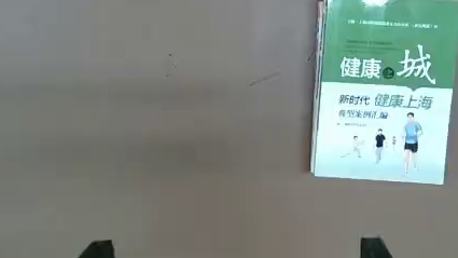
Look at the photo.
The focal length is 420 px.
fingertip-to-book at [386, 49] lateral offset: right: 163 millimeters
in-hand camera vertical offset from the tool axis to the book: up: 68 millimeters
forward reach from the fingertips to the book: 389 millimeters
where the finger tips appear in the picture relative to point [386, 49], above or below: below
